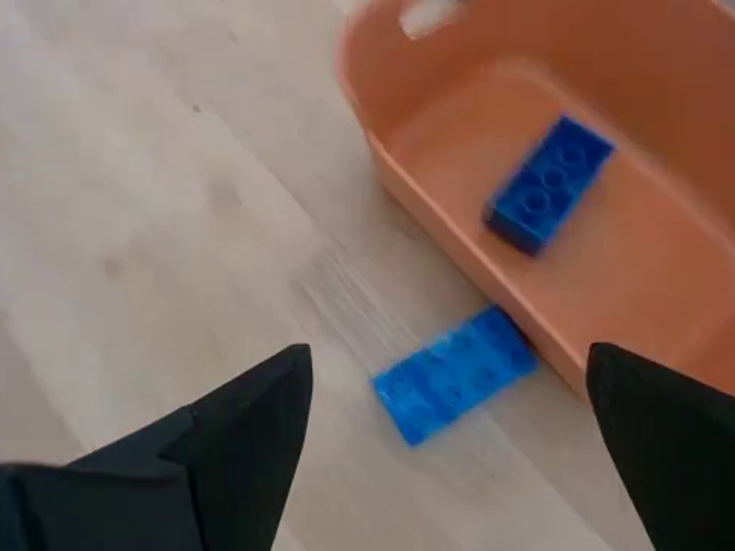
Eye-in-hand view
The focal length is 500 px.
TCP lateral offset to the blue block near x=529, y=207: Right by 0.05 metres
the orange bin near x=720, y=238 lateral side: Right
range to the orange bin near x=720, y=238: 0.24 metres
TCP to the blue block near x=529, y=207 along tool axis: 0.13 metres
